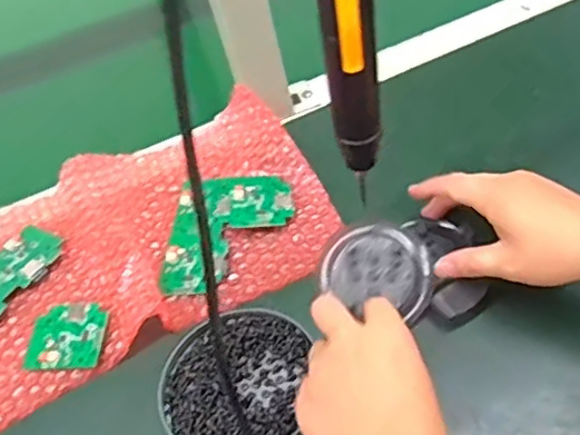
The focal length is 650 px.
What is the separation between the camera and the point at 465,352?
0.458 meters

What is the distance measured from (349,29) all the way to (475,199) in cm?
16.5

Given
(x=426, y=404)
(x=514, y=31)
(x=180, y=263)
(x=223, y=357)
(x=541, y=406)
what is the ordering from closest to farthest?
(x=426, y=404) < (x=541, y=406) < (x=223, y=357) < (x=180, y=263) < (x=514, y=31)

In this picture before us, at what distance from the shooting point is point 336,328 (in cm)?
40.7

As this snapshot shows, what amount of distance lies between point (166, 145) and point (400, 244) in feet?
0.852

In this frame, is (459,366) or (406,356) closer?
(406,356)

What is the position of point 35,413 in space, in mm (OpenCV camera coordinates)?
(-183, 144, 500)

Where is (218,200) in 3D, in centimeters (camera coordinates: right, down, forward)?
(-6.0, -1.4, 57.8)

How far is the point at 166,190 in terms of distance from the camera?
604 millimetres

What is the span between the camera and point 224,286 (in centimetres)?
53.1

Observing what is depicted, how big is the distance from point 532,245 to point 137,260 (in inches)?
12.17

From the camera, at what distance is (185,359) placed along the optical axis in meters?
0.485

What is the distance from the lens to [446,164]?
566mm

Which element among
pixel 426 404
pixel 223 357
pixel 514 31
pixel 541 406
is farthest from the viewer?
pixel 514 31

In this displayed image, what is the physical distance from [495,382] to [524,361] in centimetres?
2.7

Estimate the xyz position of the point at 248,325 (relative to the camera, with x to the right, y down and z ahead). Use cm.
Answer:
(-3.0, 8.1, 49.2)

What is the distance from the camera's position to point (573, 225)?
0.403 meters

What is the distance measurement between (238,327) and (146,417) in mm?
90

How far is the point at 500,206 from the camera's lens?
43.5 centimetres

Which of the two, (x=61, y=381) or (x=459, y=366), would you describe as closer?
(x=459, y=366)

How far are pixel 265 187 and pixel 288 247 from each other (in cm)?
6.2

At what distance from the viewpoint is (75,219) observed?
0.599 m

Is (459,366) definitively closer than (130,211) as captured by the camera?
Yes
